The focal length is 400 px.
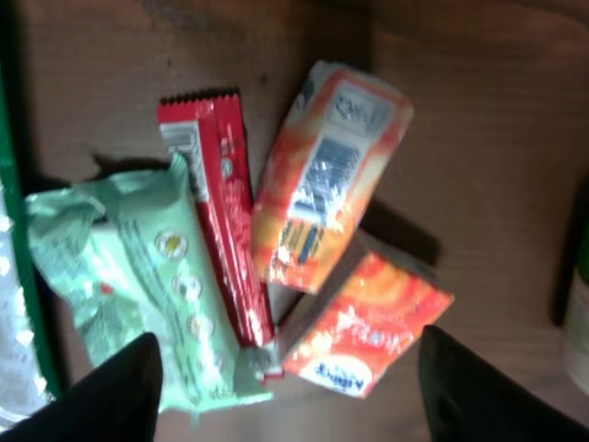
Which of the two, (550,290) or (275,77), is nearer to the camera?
(275,77)

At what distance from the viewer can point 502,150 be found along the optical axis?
182mm

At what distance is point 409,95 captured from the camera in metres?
0.17

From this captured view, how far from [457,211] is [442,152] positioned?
0.03 meters

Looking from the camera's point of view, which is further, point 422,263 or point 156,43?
point 422,263

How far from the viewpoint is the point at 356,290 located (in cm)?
17.1

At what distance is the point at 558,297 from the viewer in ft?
0.72

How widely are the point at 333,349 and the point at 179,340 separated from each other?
6.9 centimetres

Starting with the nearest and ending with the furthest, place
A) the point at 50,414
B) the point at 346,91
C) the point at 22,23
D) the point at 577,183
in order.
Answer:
the point at 50,414, the point at 346,91, the point at 22,23, the point at 577,183

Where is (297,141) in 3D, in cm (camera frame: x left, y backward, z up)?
(-0.1, -12.4, 2.5)

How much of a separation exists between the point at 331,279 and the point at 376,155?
0.249ft

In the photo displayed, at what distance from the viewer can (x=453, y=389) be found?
79 millimetres

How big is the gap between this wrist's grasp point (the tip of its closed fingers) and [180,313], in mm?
87

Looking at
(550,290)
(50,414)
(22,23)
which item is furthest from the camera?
(550,290)

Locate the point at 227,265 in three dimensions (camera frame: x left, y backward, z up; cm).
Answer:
(3.1, -18.1, -2.0)

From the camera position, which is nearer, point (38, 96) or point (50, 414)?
point (50, 414)

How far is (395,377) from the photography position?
0.764 feet

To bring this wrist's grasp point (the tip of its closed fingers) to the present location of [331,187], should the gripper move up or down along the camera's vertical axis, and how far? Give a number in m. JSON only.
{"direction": "up", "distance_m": 0.045}

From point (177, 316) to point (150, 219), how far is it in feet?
0.14

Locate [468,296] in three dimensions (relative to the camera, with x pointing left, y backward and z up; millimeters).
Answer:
(-92, -214, -40)

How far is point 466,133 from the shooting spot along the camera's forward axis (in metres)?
0.18

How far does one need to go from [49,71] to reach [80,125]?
0.073ft

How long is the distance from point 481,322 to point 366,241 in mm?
95

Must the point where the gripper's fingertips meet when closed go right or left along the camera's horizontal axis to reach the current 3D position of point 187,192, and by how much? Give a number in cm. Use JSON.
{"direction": "left", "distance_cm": 4.0}

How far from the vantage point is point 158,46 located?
15.1 centimetres

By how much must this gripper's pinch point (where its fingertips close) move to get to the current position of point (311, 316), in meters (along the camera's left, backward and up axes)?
(-0.011, -0.087, -0.009)

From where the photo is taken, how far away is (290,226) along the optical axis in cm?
12.9
